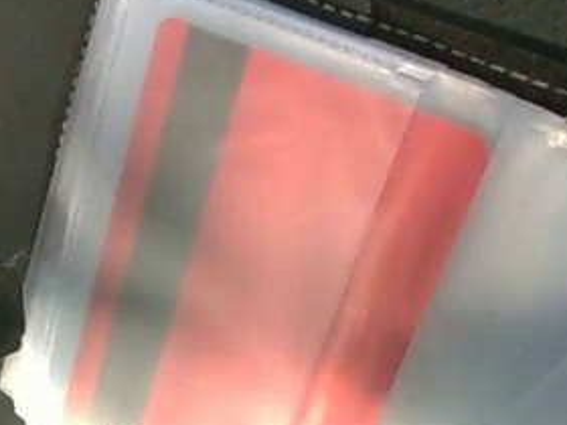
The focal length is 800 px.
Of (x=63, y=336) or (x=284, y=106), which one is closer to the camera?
(x=284, y=106)

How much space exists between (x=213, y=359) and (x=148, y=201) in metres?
0.028

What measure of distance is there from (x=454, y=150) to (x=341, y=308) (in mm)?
28

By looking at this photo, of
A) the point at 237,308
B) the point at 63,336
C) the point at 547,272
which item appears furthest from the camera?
the point at 63,336

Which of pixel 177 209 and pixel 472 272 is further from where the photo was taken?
pixel 177 209

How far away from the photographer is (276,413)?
0.124 metres

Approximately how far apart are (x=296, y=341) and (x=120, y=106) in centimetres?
4.9

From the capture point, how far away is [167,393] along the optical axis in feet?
0.443

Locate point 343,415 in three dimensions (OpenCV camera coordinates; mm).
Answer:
(9, 30, 119)

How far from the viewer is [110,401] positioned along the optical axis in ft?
0.466

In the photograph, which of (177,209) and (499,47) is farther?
(177,209)

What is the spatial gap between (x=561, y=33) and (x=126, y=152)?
0.069m

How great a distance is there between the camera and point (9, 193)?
0.171 m

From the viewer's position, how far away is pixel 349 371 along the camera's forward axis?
0.386ft

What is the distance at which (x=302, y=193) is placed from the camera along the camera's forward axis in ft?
0.383

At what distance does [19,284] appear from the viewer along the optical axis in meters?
0.138

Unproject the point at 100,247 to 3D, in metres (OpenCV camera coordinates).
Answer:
(-0.033, 0.006, 0.139)

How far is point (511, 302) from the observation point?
10.2cm

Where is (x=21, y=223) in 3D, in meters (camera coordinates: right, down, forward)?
(-0.058, 0.002, 0.170)

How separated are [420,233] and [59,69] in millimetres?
86

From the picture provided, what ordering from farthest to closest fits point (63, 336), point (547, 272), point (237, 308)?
1. point (63, 336)
2. point (237, 308)
3. point (547, 272)

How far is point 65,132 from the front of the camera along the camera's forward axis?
0.475 ft
